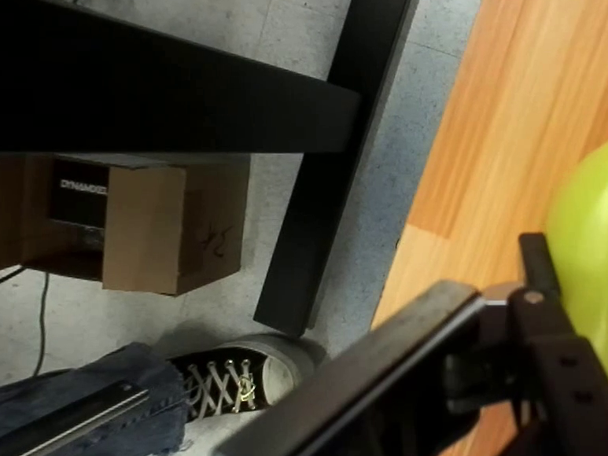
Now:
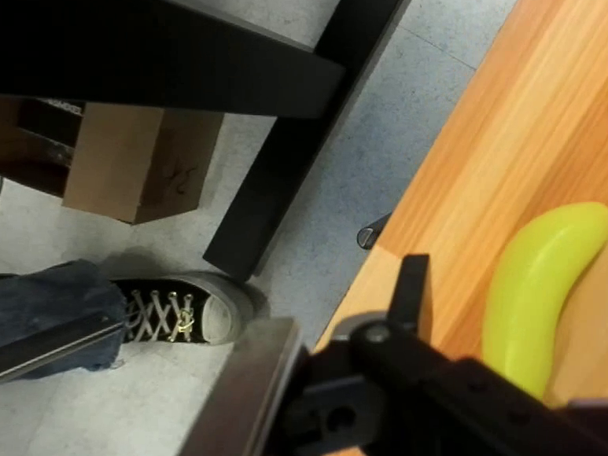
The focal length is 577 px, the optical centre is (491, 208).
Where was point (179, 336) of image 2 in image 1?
[243, 405]
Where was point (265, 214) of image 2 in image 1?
[307, 262]
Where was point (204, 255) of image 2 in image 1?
[255, 317]
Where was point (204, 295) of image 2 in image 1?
[261, 357]
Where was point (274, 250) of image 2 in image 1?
[323, 298]
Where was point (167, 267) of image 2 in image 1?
[220, 336]
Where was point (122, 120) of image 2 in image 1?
[146, 190]
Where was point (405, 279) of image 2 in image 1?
on the gripper
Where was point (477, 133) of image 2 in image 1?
[506, 56]
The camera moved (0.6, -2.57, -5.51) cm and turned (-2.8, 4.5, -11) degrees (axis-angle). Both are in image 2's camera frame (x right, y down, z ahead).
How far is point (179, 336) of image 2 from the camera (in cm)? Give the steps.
Match in image 1: (243, 405)
Lens distortion: small
Without the rotation = (243, 405) rotated by (2.8, -4.5, 11) degrees = (160, 325)
Shift in x = 160 − 179 = -19 px
Pixels from centre = 160 − 491 = -331 px
Depth = (focal length × move right − pixels from centre × move ahead) / shift = (577 × 0.6 − (-331) × (-5.51)) / (-19) = (346.2 − 1823.81) / (-19) = -1477.61 / (-19) = 77.8 cm
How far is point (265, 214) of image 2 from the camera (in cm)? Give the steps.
Match in image 1: (307, 262)
Lens distortion: small
Without the rotation = (307, 262) rotated by (2.8, -4.5, 11) degrees = (252, 194)
Shift in y = 194 − 214 = -20 px
Pixels from centre = 194 − 208 = -14 px
Depth = (focal length × move down − pixels from centre × move ahead) / shift = (577 × (-2.57) − (-14) × (-5.51)) / (-20) = (-1482.89 − 77.14) / (-20) = -1560.03 / (-20) = 78.0 cm
